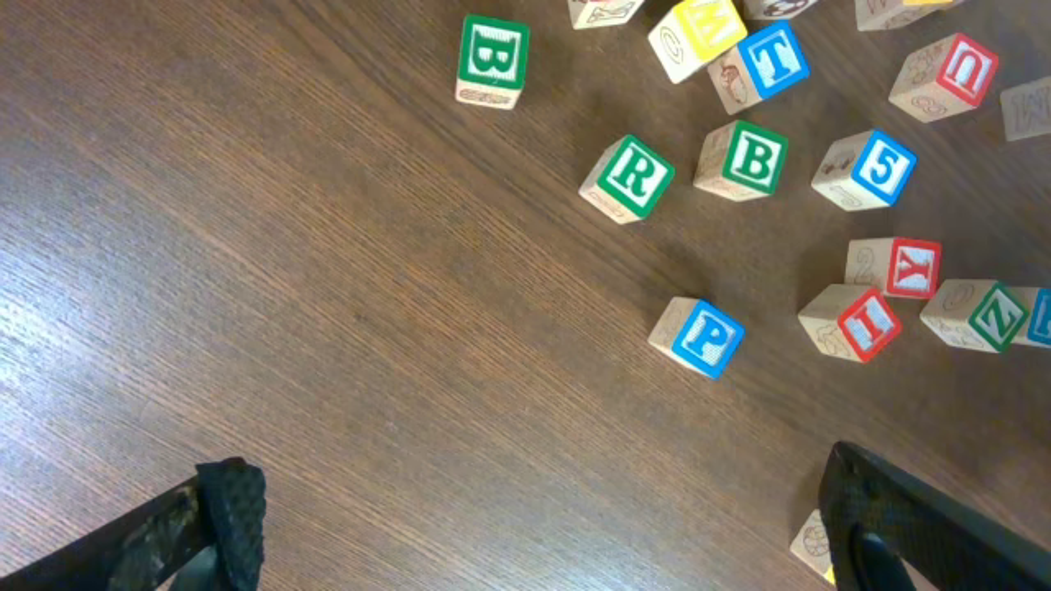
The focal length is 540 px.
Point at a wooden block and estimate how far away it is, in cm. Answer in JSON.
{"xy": [943, 82], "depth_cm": 27.8}
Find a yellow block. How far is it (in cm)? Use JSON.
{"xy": [702, 30], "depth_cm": 25.6}
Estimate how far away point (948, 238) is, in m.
0.319
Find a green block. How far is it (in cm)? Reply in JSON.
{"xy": [636, 178], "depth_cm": 25.5}
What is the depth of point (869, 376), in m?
0.316
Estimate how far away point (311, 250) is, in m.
0.263
